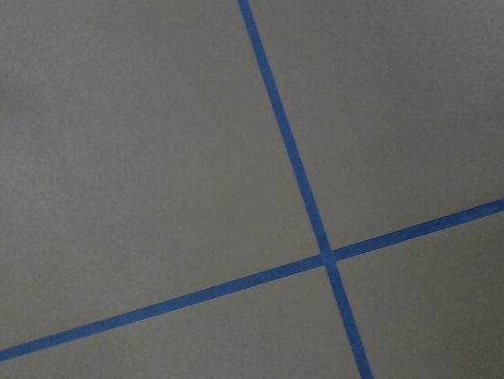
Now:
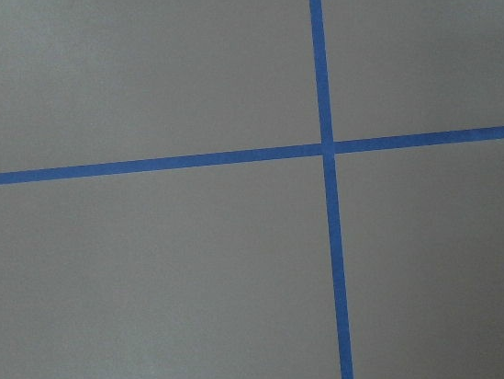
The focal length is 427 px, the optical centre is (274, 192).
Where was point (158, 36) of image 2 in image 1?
[149, 185]
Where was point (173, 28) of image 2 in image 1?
[162, 176]
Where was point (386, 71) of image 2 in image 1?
[366, 173]
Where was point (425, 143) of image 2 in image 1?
[420, 234]
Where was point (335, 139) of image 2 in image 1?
[333, 247]
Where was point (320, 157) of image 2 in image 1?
[323, 268]
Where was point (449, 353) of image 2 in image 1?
out of view
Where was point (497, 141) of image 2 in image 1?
[488, 217]
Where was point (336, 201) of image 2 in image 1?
[348, 309]
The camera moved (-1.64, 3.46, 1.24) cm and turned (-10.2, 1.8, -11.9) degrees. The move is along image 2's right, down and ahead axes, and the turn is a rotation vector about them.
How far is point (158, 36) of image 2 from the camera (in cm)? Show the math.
In image 1: (149, 185)
Lens distortion: small
Corrected for the turn = (149, 185) rotated by (10.2, -1.8, 11.9) degrees = (143, 80)
Disparity in y = 80 − 36 = 44 px
Pixels from centre = 80 − 192 = -112 px
Depth = (focal length × move down − pixels from centre × move ahead) ÷ disparity = (427 × 3.46 − (-112) × 1.24) ÷ 44 = (1477.42 − (-138.88)) ÷ 44 = 1616.3 ÷ 44 = 36.7 cm
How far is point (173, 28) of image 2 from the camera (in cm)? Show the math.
In image 1: (162, 176)
Lens distortion: small
Corrected for the turn = (162, 176) rotated by (10.2, -1.8, 11.9) degrees = (158, 73)
Disparity in y = 73 − 28 = 45 px
Pixels from centre = 73 − 192 = -119 px
Depth = (focal length × move down − pixels from centre × move ahead) ÷ disparity = (427 × 3.46 − (-119) × 1.24) ÷ 45 = (1477.42 − (-147.56)) ÷ 45 = 1624.98 ÷ 45 = 36.1 cm
